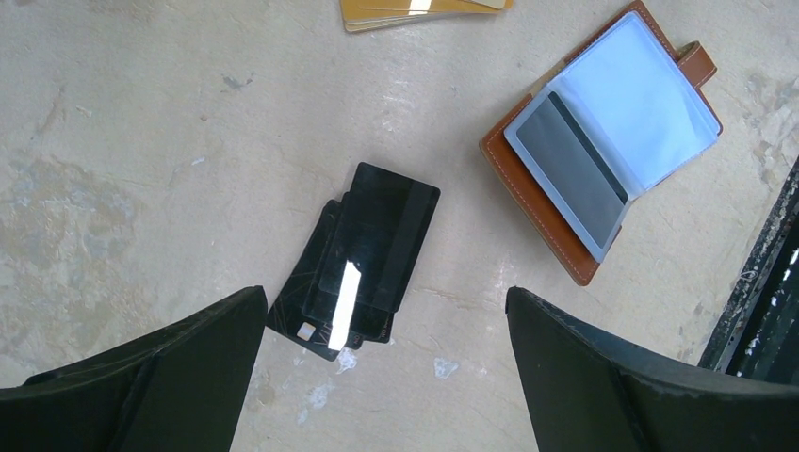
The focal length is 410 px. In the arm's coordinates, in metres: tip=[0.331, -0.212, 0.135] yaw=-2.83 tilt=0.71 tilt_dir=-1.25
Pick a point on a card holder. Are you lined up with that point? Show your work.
Card holder: pixel (694, 63)
Going straight down, the gripper lands at: (391, 245)
Gap right in the image ≈ 0.184 m
Gap up in the image ≈ 0.115 m
Image right, in the arm's axes = (cos(yaw), sin(yaw)) = (cos(-2.83), sin(-2.83)) = (-0.952, -0.307)
Image up, in the arm's axes = (-sin(yaw), cos(yaw)) = (0.307, -0.952)
Move = gap right × image right + gap up × image up = 0.184 × (-0.952, -0.307) + 0.115 × (0.307, -0.952) = (-0.140, -0.166) m
Target = tip + move = (0.331, -0.212) + (-0.140, -0.166) = (0.191, -0.378) m
Distance to move = √((-0.140)² + (-0.166)²) = 0.217 m
Lined up (within 0.02 m)? 0.217 ≥ 0.02, so no
